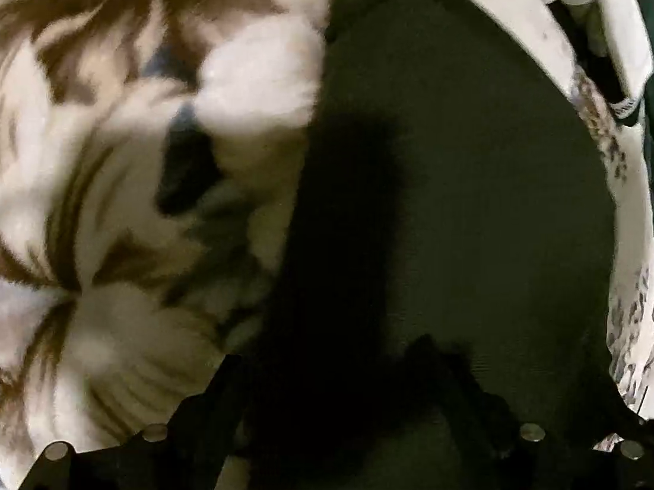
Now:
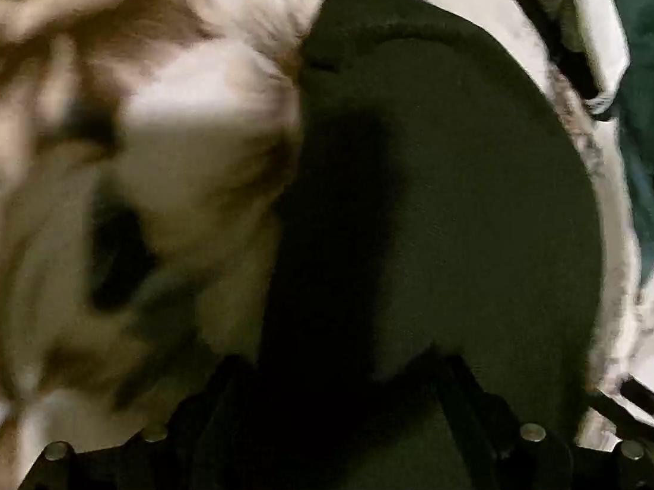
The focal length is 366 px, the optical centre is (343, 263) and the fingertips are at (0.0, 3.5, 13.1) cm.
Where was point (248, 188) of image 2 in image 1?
[300, 131]
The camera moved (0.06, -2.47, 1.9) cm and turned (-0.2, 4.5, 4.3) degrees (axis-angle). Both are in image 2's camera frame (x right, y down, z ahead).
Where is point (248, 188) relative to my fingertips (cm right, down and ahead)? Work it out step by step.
Same point in image 1: (300, 131)
Lens distortion: small
Corrected for the turn = (300, 131) rotated by (0.2, -4.5, -4.3) degrees = (260, 132)
Parallax in y = 132 - 188 = -56 px
Pixels from centre = 132 - 263 = -131 px
Depth = (focal length * move down - pixels from centre * move ahead) / parallax = (366 * (-2.47) - (-131) * 1.9) / (-56) = (-904.02 - (-248.9)) / (-56) = -655.12 / (-56) = 11.7 cm
Right of the camera = (x - centre x) * depth / focal length = (248 - 343) * 11.7 / 366 = -3.0 cm
Down from the camera = (y - centre y) * depth / focal length = (188 - 263) * 11.7 / 366 = -2.4 cm
From the fingertips = (right, down, depth) - fingertips = (-3.0, -2.4, 11.7) - (0.0, 3.5, 13.1) = (-3.0, -5.9, -1.4) cm
Would closing now pinch that exact spot? no
